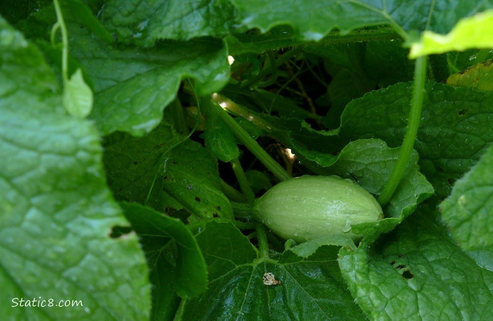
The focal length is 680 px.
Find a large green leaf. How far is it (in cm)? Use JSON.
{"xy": [136, 72], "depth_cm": 57.5}
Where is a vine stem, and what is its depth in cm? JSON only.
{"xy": [409, 132], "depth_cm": 57.9}
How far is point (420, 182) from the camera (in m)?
0.641
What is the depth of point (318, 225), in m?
0.657
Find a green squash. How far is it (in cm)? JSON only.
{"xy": [316, 208], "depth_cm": 66.1}
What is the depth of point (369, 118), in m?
0.690
